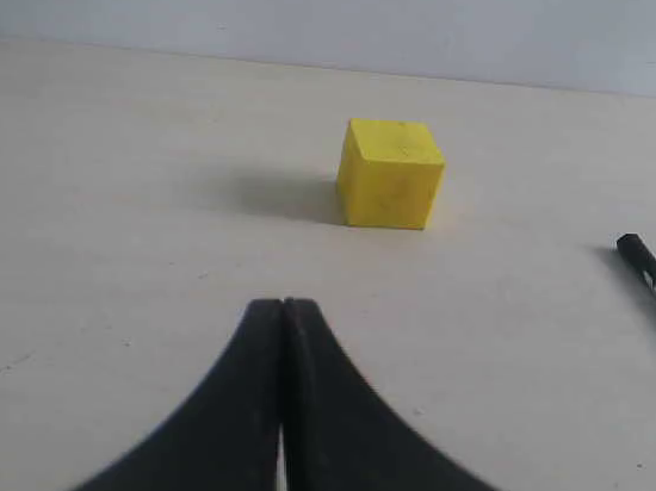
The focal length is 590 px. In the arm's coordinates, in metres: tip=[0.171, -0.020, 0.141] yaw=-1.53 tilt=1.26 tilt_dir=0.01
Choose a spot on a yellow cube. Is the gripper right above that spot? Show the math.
Yellow cube: at (390, 174)
Where the gripper would land: below the picture
Gap right in the picture ≈ 0.087 m
Gap up in the picture ≈ 0.245 m
Picture right, in the arm's axes = (cos(yaw), sin(yaw)) = (cos(-1.53), sin(-1.53)) = (0.041, -0.999)
Picture up, in the arm's axes = (-sin(yaw), cos(yaw)) = (0.999, 0.041)
Move = gap right × picture right + gap up × picture up = 0.087 × (0.041, -0.999) + 0.245 × (0.999, 0.041) = (0.248, -0.077) m
New position = tip + move = (0.171, -0.020) + (0.248, -0.077) = (0.419, -0.097) m
Length of the move = √(0.248² + (-0.077)²) = 0.260 m
Lined up (within 0.02 m)? 0.260 ≥ 0.02, so no
